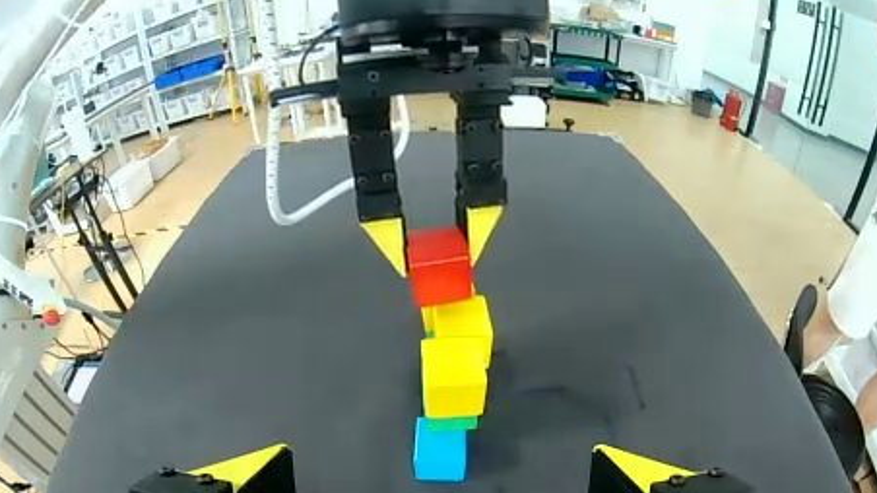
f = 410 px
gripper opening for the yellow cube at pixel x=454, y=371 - 3.0 cm
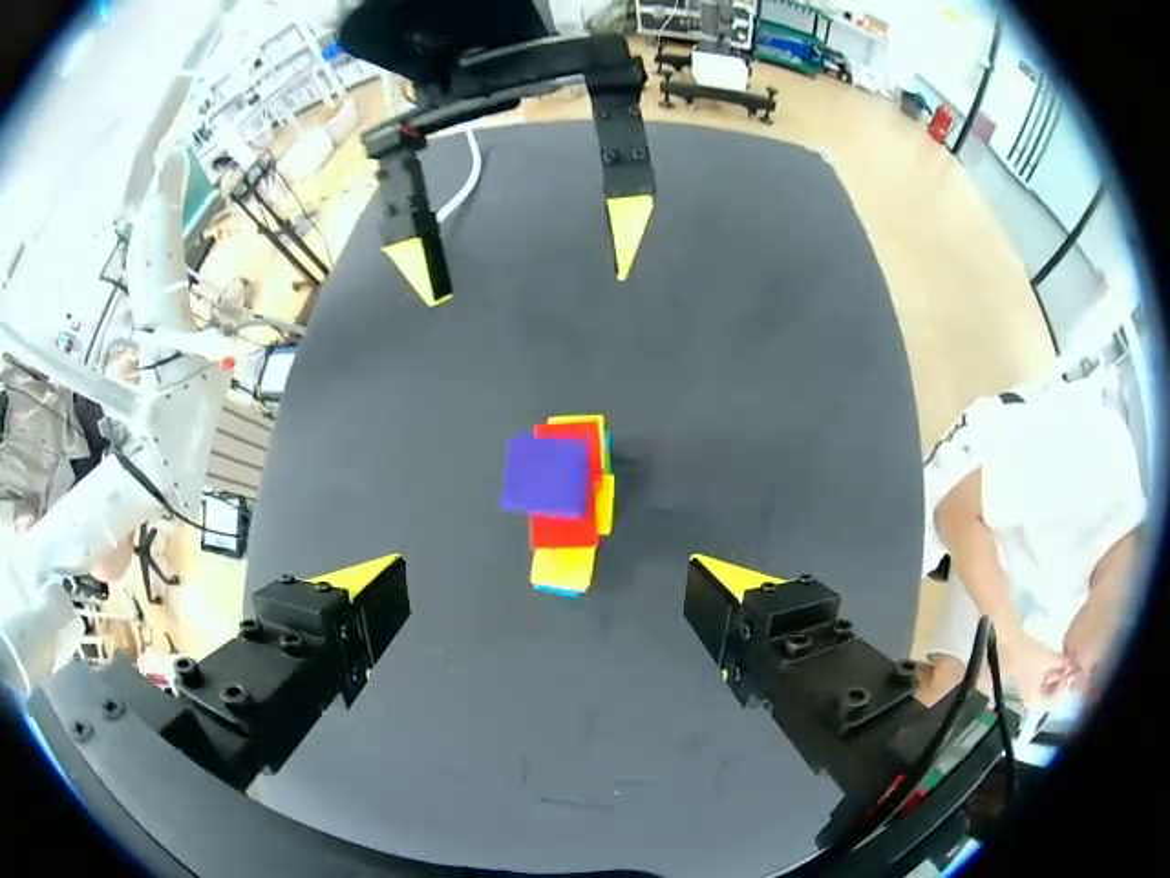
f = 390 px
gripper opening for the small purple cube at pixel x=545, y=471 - 3.3 cm
